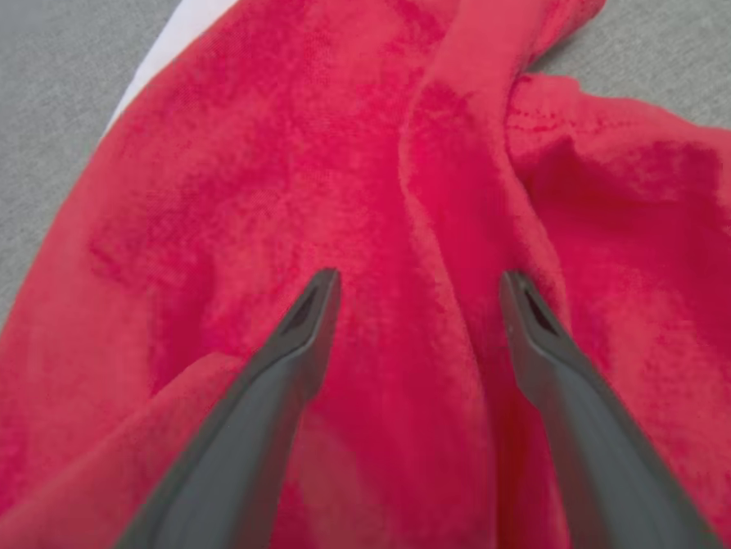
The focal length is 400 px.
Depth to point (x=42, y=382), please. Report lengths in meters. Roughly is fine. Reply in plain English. In this image, the depth of point (x=42, y=382) is roughly 0.11 meters.
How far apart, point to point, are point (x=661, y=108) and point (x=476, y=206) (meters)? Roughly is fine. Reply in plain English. The distance from point (x=661, y=108) to point (x=476, y=206) is 0.06 meters.
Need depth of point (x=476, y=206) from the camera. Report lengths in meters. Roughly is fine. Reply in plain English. The depth of point (x=476, y=206) is 0.11 meters.
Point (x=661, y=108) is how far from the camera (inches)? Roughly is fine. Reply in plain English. From the lens, point (x=661, y=108) is about 4 inches away.
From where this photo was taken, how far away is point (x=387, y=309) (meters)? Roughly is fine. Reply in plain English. The camera is separated from point (x=387, y=309) by 0.12 meters.
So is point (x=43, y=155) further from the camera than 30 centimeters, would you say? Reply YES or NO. NO
